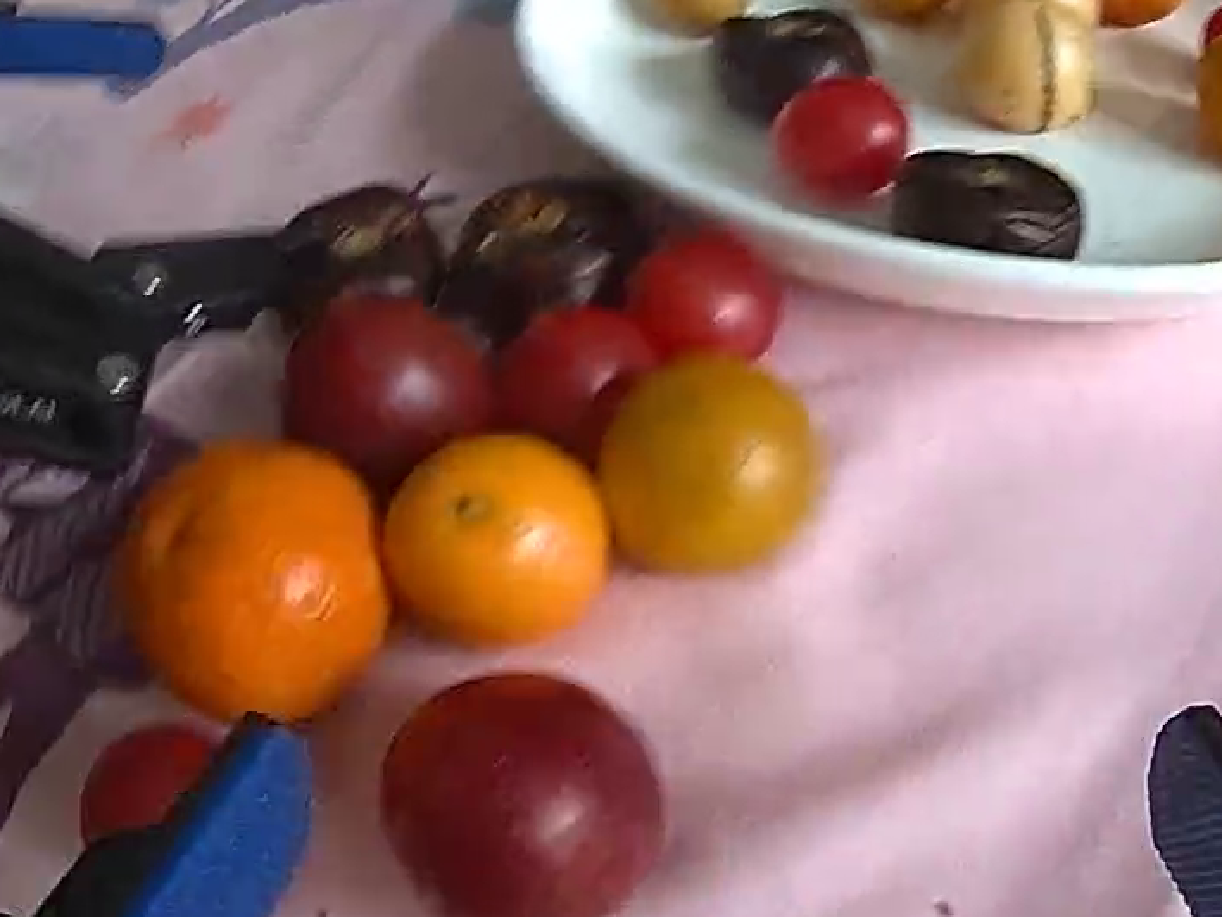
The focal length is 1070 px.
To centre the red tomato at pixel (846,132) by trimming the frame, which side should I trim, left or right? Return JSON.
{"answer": "left"}

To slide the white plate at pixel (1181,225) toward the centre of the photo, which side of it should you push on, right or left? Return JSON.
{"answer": "right"}

